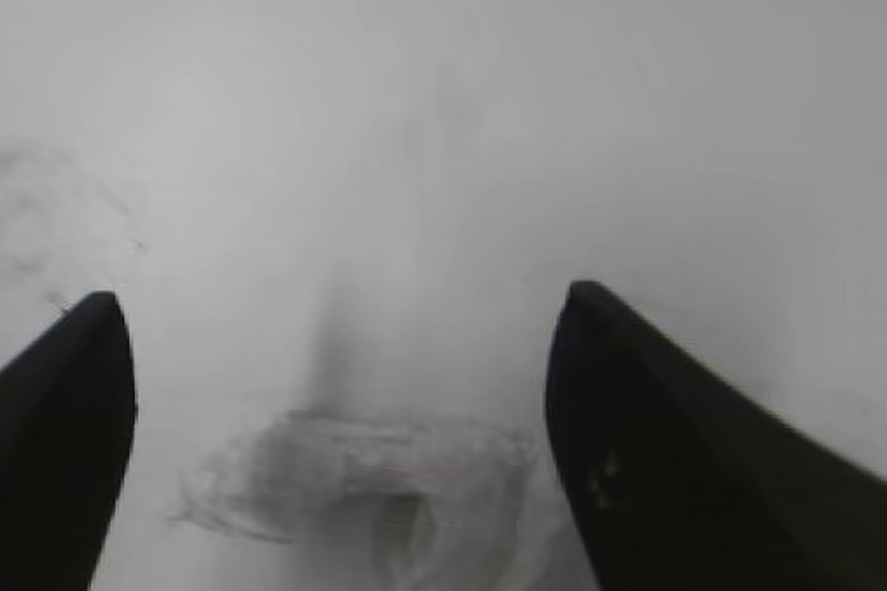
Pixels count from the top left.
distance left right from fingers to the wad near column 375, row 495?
right by 0.008 m

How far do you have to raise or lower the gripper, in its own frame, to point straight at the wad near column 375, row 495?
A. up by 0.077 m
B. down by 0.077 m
B

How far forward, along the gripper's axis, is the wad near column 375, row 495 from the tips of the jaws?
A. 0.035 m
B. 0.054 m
B

